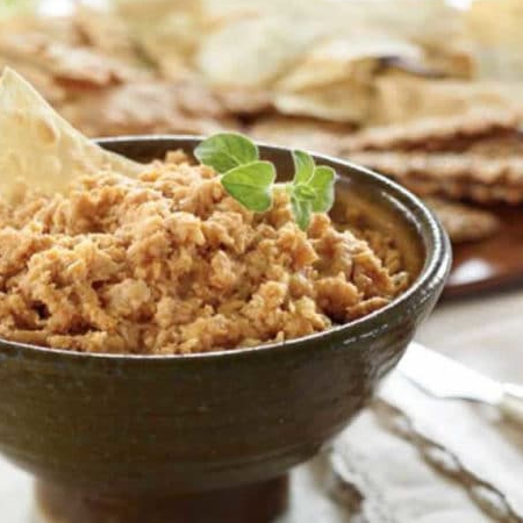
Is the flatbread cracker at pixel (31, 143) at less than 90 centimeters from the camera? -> yep
